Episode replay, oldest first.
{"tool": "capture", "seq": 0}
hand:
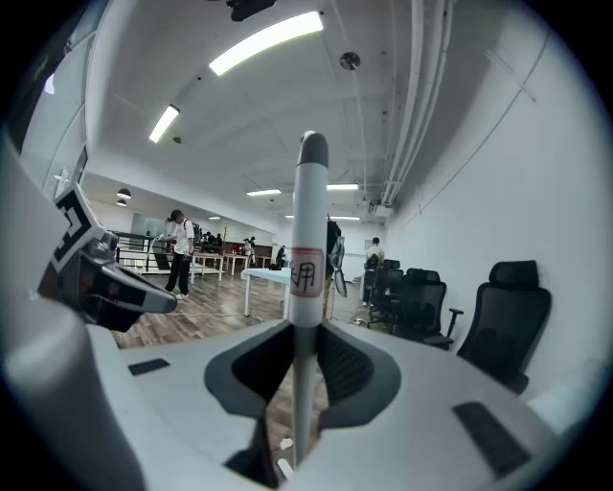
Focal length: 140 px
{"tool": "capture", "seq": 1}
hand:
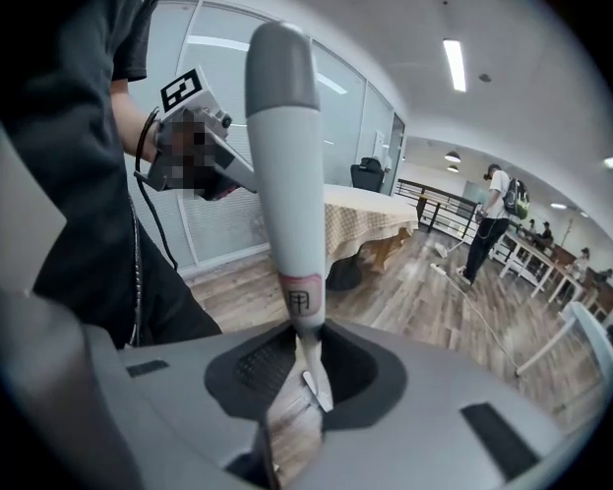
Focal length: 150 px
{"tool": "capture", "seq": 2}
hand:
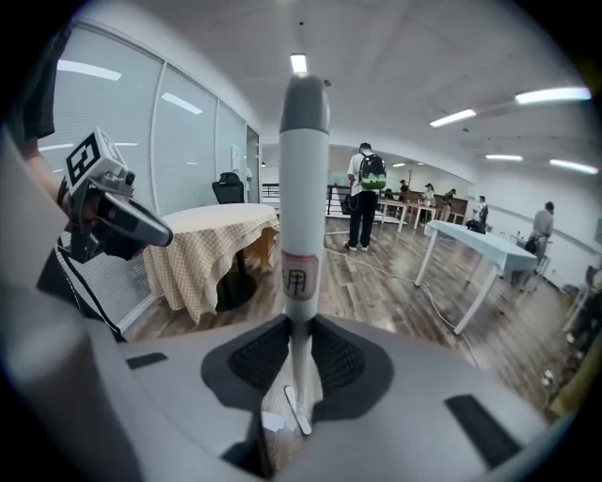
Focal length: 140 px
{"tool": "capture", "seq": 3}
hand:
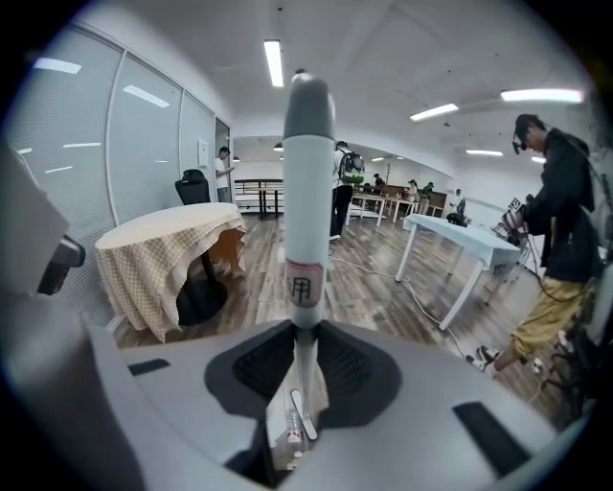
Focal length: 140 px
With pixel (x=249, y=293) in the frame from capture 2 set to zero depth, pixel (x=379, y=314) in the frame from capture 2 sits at -0.2 meters.
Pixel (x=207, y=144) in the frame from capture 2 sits 1.5 meters from the camera.
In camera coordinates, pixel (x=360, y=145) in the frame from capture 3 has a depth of 3.4 meters.
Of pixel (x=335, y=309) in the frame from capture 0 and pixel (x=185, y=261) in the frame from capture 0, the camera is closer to pixel (x=185, y=261) in the frame from capture 0.
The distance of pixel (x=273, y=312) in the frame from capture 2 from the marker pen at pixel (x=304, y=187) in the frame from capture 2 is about 1.2 meters.
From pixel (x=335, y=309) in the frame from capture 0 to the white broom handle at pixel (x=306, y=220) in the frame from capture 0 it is 3.2 meters.
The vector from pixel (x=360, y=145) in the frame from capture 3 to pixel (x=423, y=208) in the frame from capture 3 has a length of 3.6 meters.
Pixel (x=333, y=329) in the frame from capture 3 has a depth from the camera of 0.1 meters.
